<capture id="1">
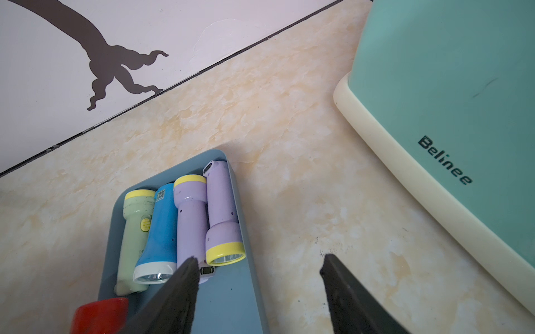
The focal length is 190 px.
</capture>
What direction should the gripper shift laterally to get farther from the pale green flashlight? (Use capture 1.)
right
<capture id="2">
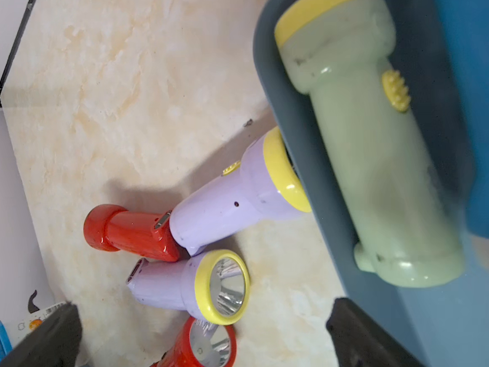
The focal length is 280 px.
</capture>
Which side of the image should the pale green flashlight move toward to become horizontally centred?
left
